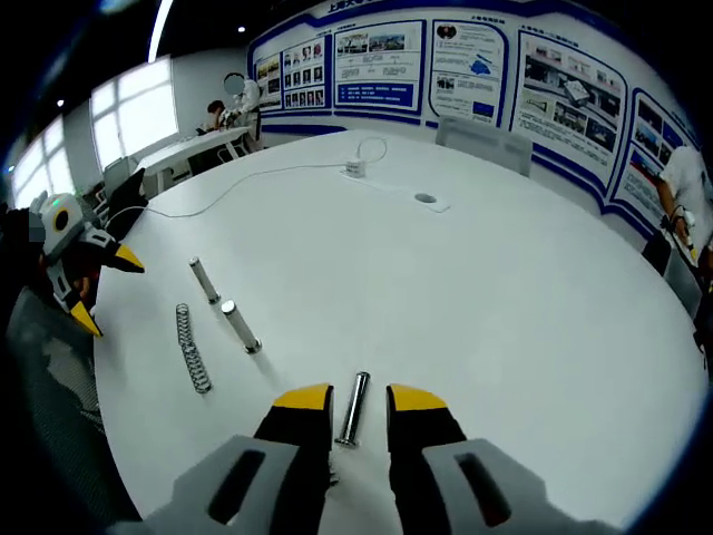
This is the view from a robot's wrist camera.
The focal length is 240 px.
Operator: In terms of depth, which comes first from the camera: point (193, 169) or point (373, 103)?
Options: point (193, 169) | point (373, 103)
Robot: point (373, 103)
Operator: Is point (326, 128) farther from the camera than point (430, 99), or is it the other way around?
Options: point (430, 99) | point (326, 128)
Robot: point (326, 128)
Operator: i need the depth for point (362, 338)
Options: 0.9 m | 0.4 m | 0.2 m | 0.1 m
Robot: 0.2 m
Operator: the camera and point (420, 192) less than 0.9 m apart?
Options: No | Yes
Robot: Yes
